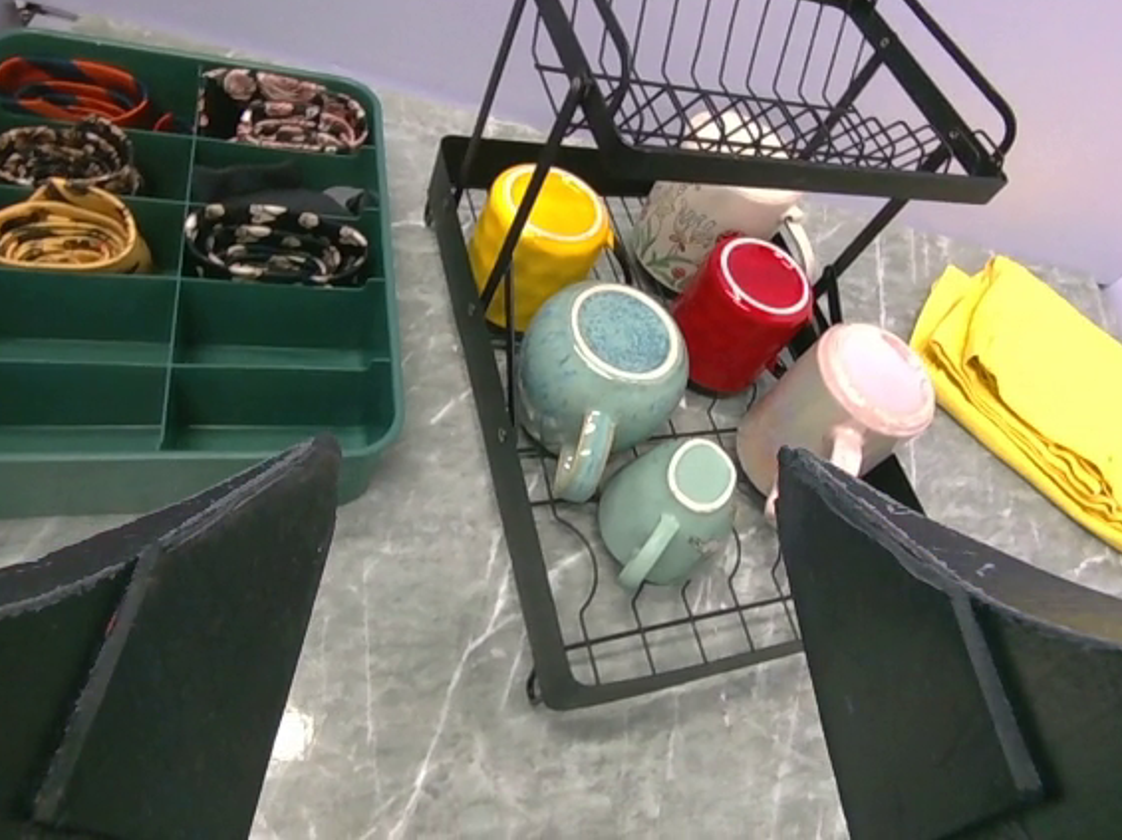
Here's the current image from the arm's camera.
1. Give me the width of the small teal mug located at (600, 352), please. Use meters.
0.115
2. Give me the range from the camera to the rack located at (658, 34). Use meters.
0.660
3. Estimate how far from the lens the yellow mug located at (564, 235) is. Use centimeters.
50.1
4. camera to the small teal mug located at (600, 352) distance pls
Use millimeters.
456
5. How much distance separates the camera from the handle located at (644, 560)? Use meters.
0.453
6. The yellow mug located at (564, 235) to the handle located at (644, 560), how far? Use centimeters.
20.9
